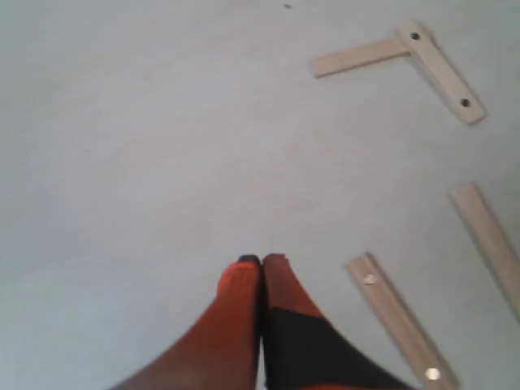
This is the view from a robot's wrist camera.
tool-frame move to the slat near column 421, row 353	right by 113 mm, down by 144 mm and forward by 122 mm
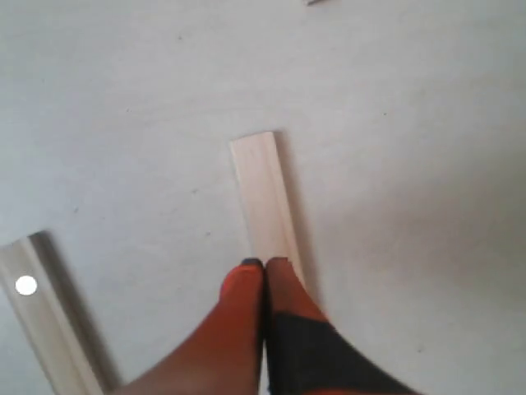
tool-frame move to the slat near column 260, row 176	left by 2 mm, up by 15 mm and forward by 54 mm
